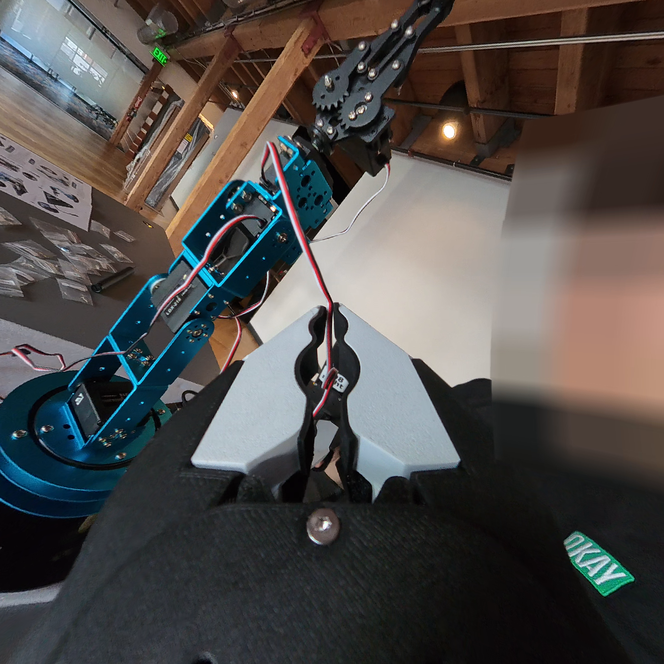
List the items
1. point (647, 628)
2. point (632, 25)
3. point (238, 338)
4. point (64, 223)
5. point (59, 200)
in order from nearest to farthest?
point (647, 628)
point (238, 338)
point (64, 223)
point (59, 200)
point (632, 25)

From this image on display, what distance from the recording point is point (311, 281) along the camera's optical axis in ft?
11.49

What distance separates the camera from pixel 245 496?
2.27 inches

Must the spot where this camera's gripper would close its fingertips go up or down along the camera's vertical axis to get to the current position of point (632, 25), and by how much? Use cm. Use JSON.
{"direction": "up", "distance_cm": 169.7}

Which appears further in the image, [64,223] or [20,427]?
[64,223]

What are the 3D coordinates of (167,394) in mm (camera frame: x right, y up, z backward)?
(-241, -92, -408)

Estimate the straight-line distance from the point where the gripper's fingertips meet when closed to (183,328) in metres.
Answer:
0.10

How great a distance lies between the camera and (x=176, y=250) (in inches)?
112.41

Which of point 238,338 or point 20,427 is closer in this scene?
point 20,427

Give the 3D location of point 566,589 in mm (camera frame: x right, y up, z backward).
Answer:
(39, -42, -46)

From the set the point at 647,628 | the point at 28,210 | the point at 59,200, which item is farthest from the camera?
the point at 59,200

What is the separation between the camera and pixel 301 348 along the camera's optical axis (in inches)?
3.99

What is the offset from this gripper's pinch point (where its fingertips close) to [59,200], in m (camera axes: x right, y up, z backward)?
(-0.662, 0.306, -0.524)

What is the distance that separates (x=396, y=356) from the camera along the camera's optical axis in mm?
97

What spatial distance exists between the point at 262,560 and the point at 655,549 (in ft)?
1.08

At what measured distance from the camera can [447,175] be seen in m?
2.84

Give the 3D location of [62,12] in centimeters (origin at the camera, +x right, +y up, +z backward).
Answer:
(-440.8, 521.0, -454.9)

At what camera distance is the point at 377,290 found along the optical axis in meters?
2.88

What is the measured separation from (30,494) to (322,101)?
1.043ft

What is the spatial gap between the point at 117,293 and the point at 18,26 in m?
7.64

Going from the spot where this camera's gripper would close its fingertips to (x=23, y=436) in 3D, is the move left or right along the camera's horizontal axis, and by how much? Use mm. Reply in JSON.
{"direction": "left", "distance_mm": 203}

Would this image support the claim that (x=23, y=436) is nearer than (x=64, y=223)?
Yes

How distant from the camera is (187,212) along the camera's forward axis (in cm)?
272.8

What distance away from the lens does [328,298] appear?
0.525 ft

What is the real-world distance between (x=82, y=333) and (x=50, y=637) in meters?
0.48

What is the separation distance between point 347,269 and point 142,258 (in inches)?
103.17

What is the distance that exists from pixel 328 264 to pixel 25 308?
318.2 cm
